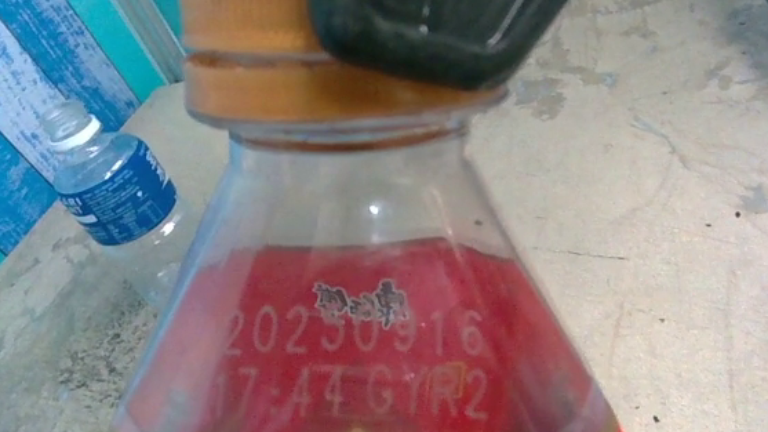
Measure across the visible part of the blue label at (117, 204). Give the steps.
Physical size ≈ 6.1 cm
Opposite edges: (85, 227), (165, 171)
Apparent size = √((165 - 85)² + (227 - 171)²) = 98 px
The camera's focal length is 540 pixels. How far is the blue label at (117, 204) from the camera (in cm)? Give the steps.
Depth = focal length · physical size / apparent size = 540 · 6.1 / 98 = 33.6 cm
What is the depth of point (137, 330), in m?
0.40
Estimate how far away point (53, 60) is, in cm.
64.8
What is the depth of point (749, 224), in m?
0.28
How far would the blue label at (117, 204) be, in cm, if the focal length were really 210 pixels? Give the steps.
Depth = focal length · physical size / apparent size = 210 · 6.1 / 98 = 13.1 cm
